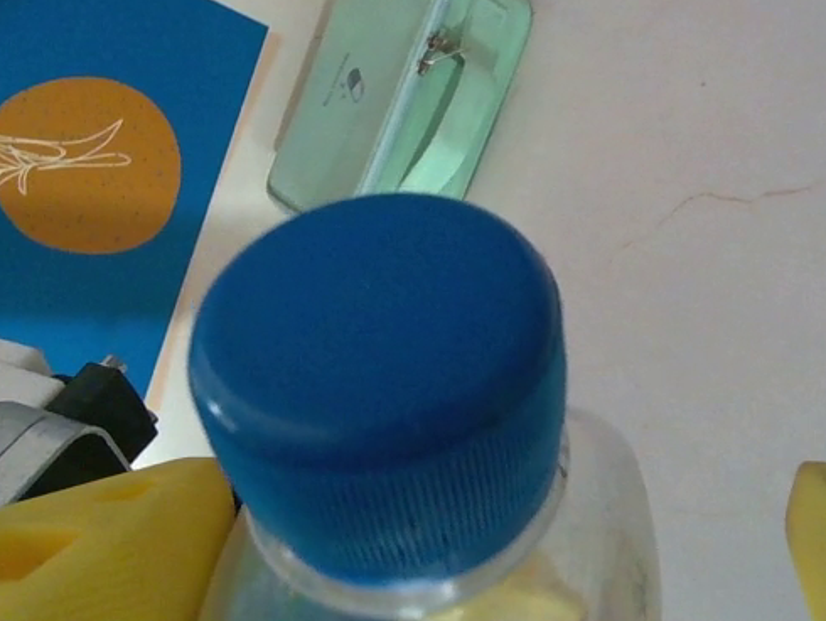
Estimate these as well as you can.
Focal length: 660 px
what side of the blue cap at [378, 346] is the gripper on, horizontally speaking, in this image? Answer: right
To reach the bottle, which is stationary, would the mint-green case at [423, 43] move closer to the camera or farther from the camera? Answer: closer
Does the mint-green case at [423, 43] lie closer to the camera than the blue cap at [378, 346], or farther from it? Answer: farther
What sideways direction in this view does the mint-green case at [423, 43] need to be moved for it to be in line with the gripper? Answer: right
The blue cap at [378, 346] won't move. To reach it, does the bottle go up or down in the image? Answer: up
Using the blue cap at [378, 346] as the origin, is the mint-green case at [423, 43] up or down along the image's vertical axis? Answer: up
